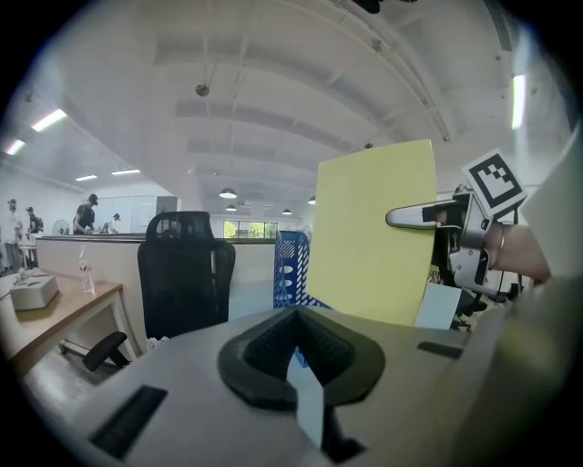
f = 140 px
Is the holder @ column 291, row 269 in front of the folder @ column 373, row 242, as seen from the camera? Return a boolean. false
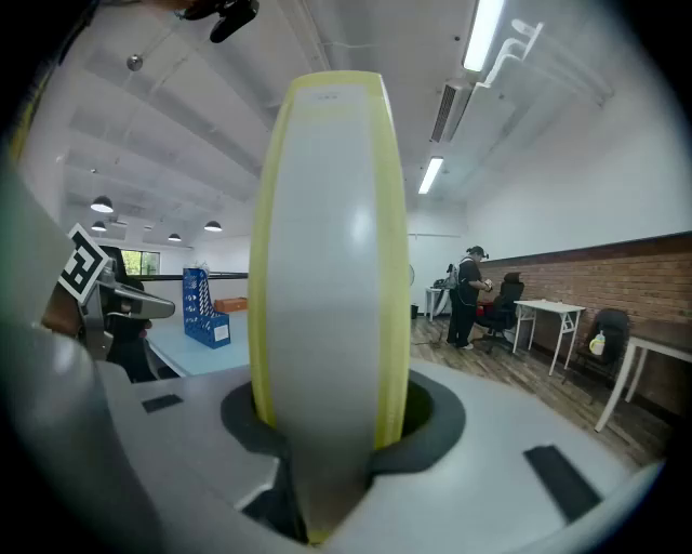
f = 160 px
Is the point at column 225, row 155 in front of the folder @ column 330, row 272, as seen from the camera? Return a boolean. false
